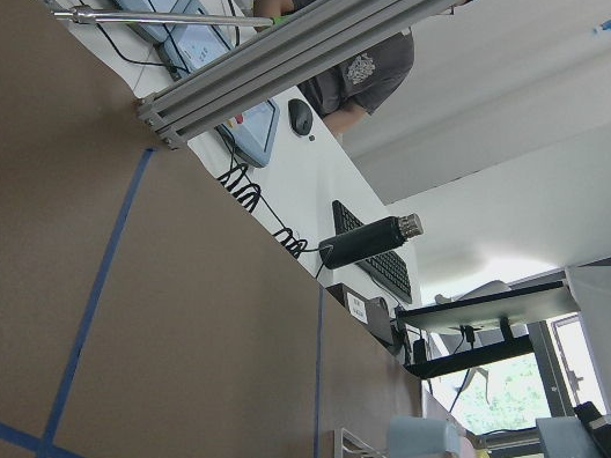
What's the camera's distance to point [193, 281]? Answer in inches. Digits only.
24.6
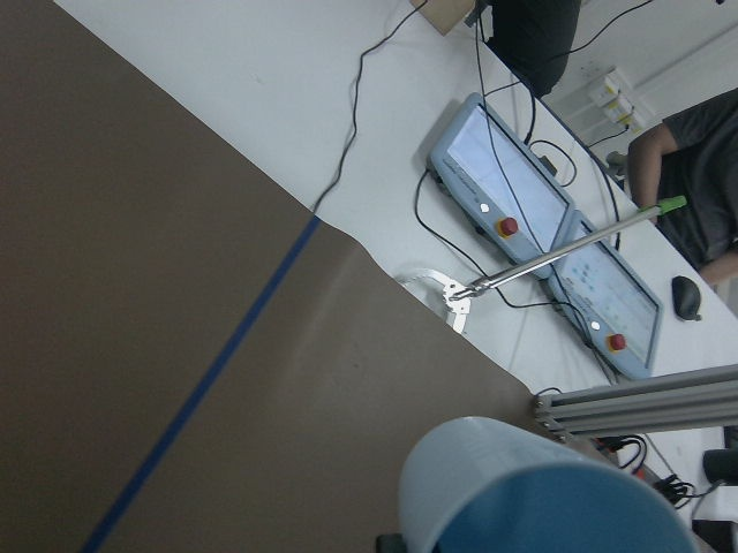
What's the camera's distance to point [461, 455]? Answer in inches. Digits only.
6.2
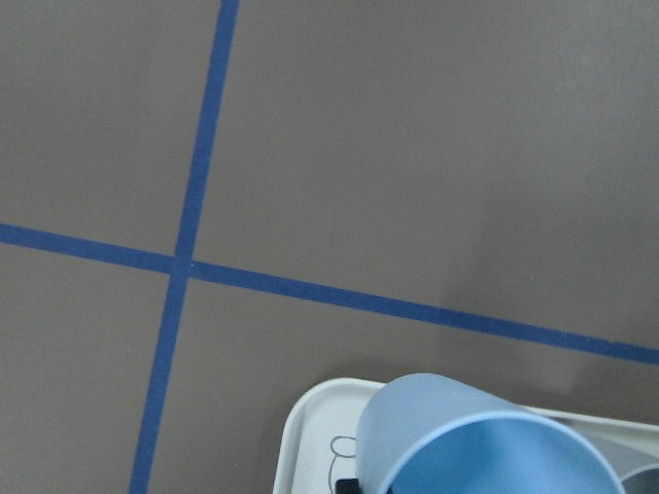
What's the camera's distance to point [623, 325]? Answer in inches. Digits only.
11.9
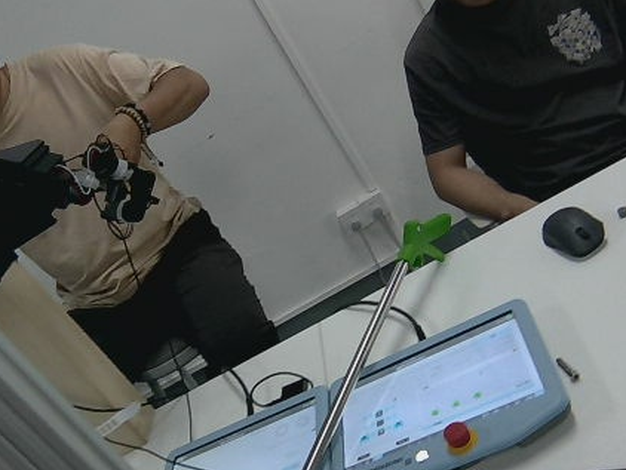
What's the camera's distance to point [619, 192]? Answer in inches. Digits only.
42.0
